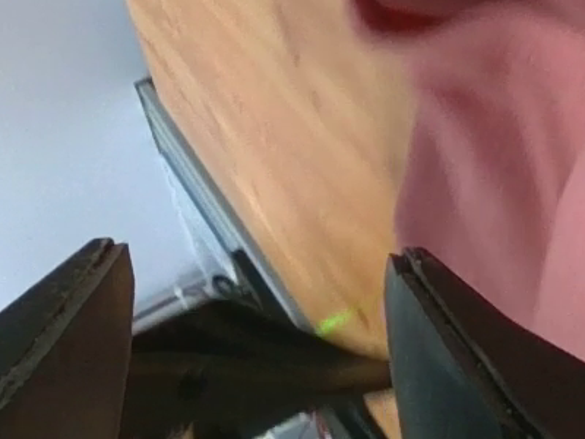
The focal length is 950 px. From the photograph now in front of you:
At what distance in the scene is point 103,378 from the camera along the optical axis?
0.123 m

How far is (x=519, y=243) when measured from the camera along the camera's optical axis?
0.771ft

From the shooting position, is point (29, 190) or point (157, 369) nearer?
point (157, 369)

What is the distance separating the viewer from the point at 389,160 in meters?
0.331

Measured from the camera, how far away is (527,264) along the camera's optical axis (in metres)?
0.236

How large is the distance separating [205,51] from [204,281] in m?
0.555

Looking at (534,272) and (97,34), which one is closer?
(534,272)

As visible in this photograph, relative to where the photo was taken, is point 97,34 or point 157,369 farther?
point 97,34

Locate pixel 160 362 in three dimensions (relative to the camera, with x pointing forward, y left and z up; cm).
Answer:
(25.4, 3.6, -3.8)

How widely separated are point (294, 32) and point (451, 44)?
15.5 cm

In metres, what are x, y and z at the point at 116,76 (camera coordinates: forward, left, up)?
(0.837, 0.159, 0.129)

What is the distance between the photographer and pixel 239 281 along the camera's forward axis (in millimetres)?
750

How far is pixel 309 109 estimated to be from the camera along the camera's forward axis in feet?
1.280

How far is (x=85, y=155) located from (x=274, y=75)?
50.2 cm

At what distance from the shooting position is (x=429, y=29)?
21.3 cm

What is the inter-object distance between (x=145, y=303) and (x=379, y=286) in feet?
2.122

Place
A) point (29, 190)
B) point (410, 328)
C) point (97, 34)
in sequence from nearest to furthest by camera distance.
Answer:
point (410, 328) → point (97, 34) → point (29, 190)

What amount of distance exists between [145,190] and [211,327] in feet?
2.180

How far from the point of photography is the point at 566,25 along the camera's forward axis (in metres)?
0.185

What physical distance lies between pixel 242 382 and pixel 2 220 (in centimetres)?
67.4

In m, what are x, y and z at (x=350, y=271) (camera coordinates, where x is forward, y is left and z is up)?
(0.460, -0.027, -0.024)

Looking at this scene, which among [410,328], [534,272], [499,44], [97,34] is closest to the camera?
[410,328]

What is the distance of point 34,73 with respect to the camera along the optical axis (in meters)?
0.795
